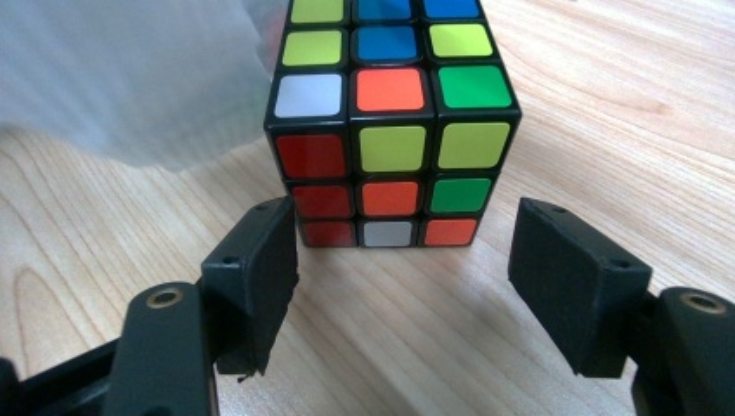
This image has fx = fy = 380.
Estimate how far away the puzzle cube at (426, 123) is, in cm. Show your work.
True span ≈ 4.8 cm
Edge pixels: (264, 123), (517, 123)
Span in the image = 517 − 264 = 253 px
Distance from the camera = focal length × true span / span in the image = 380 × 4.8 / 253 = 7.2 cm
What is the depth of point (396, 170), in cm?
8.1
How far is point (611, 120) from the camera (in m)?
0.156
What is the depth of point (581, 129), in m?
0.154
